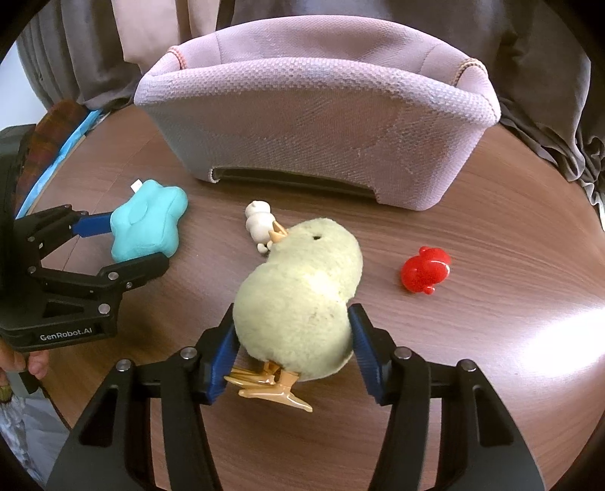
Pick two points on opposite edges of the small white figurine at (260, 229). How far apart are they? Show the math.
Physical size ≈ 3.4 cm
Endpoints: (259, 201), (262, 253)
Size in pixels = √((262 − 259)² + (253 − 201)²) = 52 px
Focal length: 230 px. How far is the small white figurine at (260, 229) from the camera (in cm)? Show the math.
Depth = focal length × physical size ÷ size in pixels = 230 × 3.4 ÷ 52 = 15.0 cm
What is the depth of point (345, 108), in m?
0.09
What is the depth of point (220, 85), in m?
0.09
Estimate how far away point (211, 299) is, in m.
0.14
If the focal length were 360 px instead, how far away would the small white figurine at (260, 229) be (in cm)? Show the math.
Depth = focal length × physical size ÷ size in pixels = 360 × 3.4 ÷ 52 = 23.5 cm
